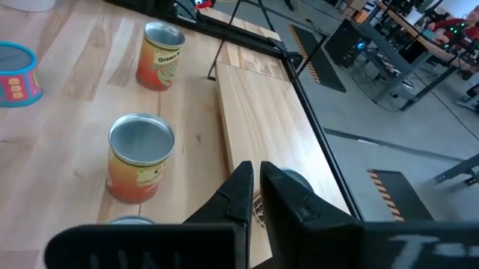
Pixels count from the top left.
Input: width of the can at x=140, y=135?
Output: My estimate is 5.8 cm.
